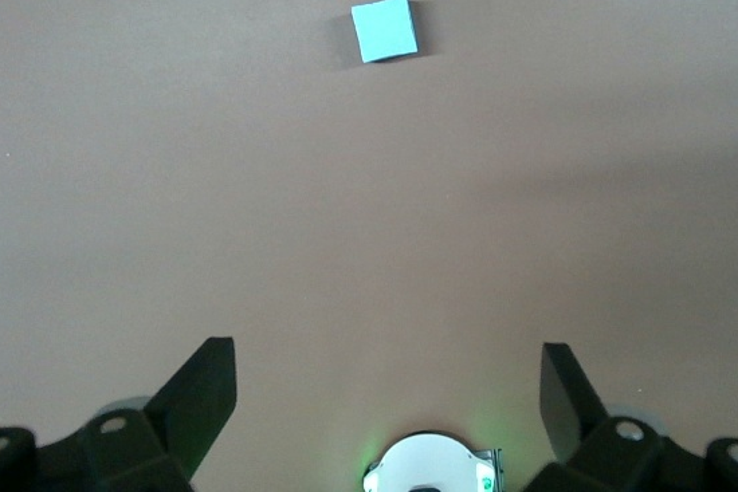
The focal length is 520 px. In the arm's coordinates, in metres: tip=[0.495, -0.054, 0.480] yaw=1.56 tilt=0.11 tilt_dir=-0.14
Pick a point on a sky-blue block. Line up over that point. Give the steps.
Sky-blue block: pixel (383, 23)
Spot straight below the gripper: (418, 150)
Offset right in the picture: about -0.034 m
Offset up in the picture: about 0.146 m
Picture right, in the arm's axes = (cos(yaw), sin(yaw)) = (cos(1.56), sin(1.56)) = (0.011, 1.000)
Picture up, in the arm's axes = (-sin(yaw), cos(yaw)) = (-1.000, 0.011)
Move = offset right * picture right + offset up * picture up = -0.034 * (0.011, 1.000) + 0.146 * (-1.000, 0.011) = (-0.146, -0.032) m
Goal = tip + move = (0.495, -0.054) + (-0.146, -0.032) = (0.349, -0.086) m
Distance to move = sqrt((-0.146)^2 + (-0.032)^2) = 0.149 m
Already lined up (within 0.02 m)? 0.149 >= 0.02, so no
